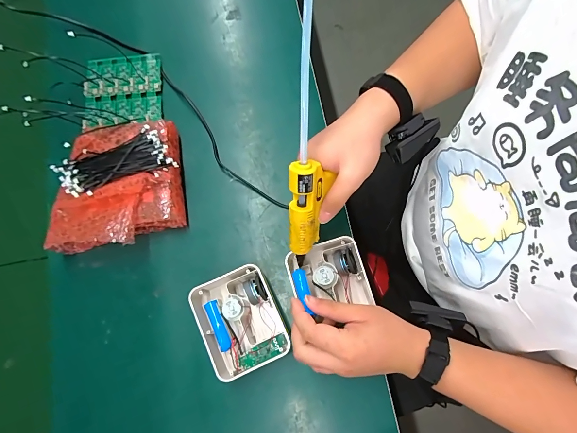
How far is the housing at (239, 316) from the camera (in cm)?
42.6
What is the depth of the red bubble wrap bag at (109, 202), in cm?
45.8
